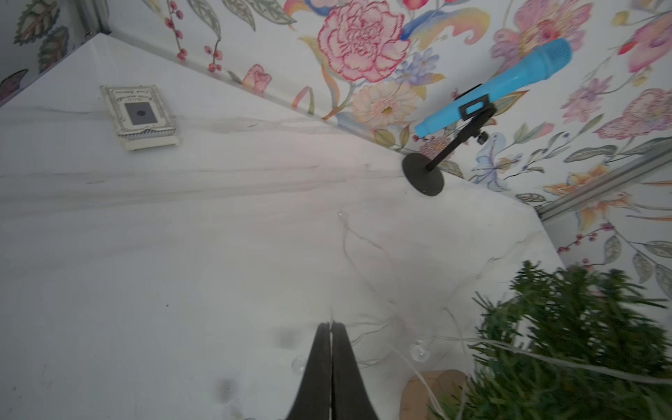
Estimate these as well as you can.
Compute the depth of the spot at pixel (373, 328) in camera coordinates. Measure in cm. 32.9 cm
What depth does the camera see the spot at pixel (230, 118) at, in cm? 39.9 cm
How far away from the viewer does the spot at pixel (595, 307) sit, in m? 0.191 m
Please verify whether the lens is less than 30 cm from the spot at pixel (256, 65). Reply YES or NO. NO
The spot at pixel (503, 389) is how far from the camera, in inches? 6.4 in
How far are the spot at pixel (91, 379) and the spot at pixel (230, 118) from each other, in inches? 13.6 in
